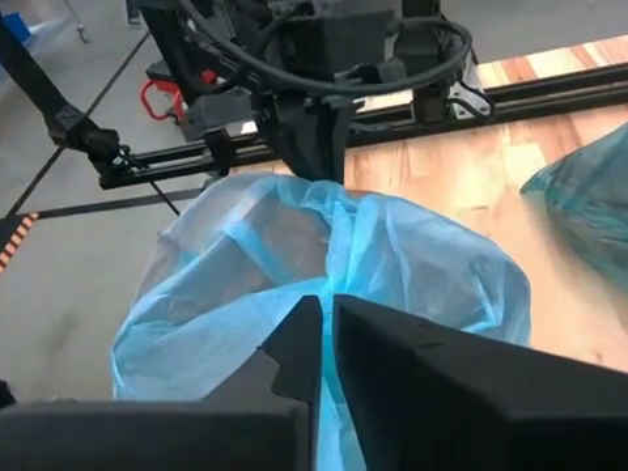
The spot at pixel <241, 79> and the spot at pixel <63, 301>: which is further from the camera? It's the spot at pixel <63, 301>.
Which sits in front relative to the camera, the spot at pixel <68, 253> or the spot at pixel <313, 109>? The spot at pixel <313, 109> is the nearer one.
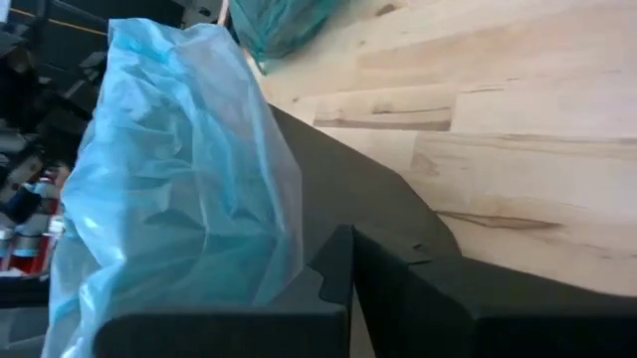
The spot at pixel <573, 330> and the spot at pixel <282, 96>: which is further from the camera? It's the spot at pixel <282, 96>.
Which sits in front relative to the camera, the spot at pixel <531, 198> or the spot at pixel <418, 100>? The spot at pixel <531, 198> is the nearer one.
